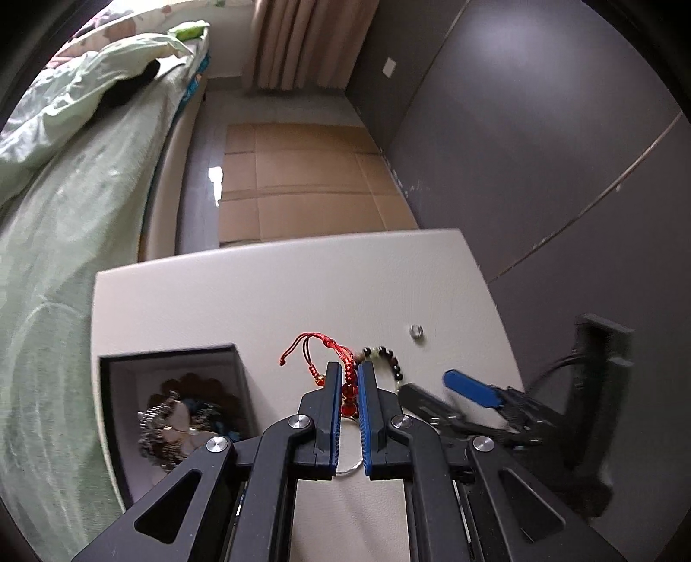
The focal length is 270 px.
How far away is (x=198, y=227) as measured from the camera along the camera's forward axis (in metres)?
0.71

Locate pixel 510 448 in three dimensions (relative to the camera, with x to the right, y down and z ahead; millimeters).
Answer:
(98, 89, 120)

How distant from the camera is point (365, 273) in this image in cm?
26.4

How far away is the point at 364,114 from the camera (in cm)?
114.1

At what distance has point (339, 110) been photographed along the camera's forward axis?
3.882 feet

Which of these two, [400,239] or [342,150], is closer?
[400,239]

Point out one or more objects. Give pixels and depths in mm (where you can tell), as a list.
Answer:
- tabletop (259,294): 226 mm
- red cord bracelet (328,346)
- bed (87,195)
- black box (242,389): 143 mm

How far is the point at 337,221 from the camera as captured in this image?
0.85 metres

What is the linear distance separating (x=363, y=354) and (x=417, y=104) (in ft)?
3.26

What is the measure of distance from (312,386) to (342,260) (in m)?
0.12

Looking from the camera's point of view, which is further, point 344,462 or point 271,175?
point 271,175

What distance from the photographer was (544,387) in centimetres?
51.6

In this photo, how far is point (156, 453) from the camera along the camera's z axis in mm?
125

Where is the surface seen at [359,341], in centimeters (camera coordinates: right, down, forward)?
(1.1, 3.6, 23.6)

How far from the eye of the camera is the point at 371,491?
0.18 meters

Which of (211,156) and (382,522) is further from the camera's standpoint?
(211,156)

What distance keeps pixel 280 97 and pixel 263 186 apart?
770 millimetres

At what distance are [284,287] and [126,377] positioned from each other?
16.0 centimetres
